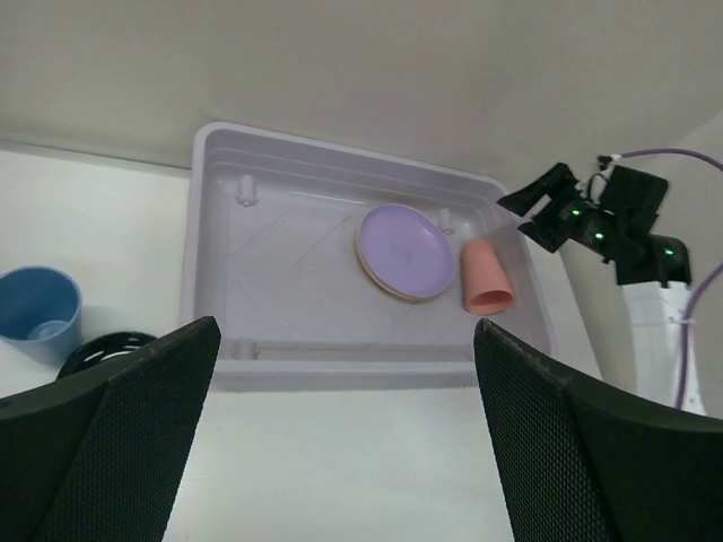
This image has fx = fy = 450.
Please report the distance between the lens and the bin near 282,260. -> About 74.0 cm.
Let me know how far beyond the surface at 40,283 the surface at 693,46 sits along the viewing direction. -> About 16.4 cm further away.
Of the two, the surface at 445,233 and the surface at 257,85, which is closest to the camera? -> The surface at 257,85, by the look of it.
